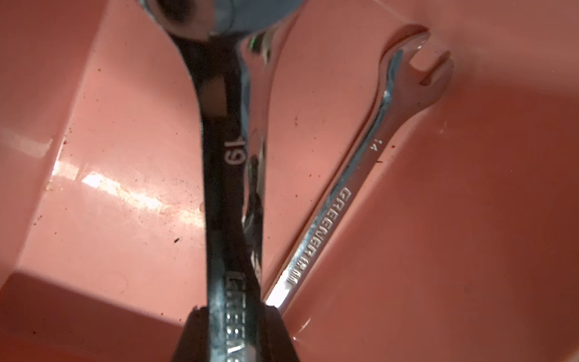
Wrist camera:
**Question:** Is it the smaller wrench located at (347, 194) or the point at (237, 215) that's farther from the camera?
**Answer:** smaller wrench located at (347, 194)

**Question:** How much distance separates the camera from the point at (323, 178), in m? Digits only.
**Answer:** 0.156

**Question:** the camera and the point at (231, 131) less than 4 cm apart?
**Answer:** No

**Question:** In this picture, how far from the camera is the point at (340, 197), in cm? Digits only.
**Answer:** 15.8

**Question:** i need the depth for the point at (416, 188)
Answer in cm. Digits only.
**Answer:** 15.1

